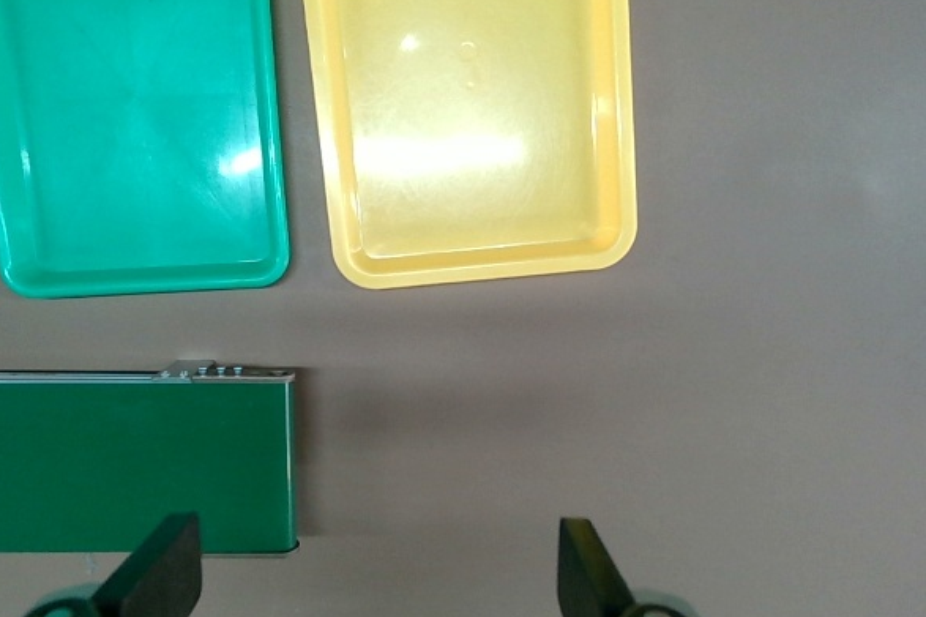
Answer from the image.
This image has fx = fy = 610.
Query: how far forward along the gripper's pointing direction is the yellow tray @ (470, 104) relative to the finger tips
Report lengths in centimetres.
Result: Roughly 39.5 centimetres
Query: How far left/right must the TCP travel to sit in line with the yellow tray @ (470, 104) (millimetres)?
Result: Right: 54 millimetres
